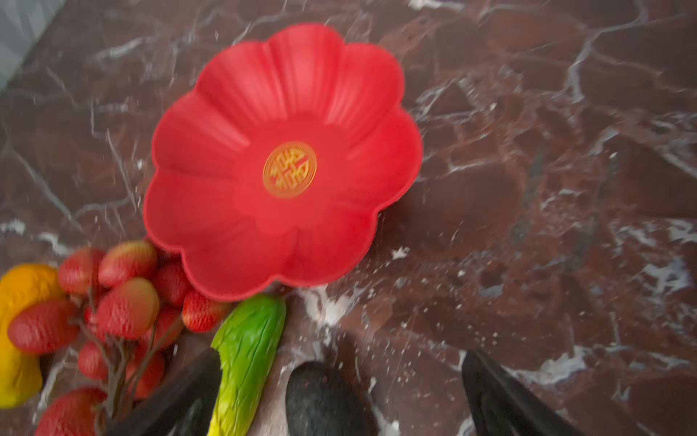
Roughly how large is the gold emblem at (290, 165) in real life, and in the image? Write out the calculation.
Physical span ~ 6.1 cm
Edge pixels: (280, 197), (299, 142)
Span in the image = sqrt((299 - 280)**2 + (197 - 142)**2) = 58 px
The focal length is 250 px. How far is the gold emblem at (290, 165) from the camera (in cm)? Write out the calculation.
Depth = focal length * physical span / span in the image = 250 * 6.1 / 58 = 26.3 cm
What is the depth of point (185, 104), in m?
0.256
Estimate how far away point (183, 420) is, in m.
0.073
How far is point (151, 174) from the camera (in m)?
0.303
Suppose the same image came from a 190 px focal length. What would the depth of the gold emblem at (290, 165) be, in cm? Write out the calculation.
Depth = focal length * physical span / span in the image = 190 * 6.1 / 58 = 20.0 cm
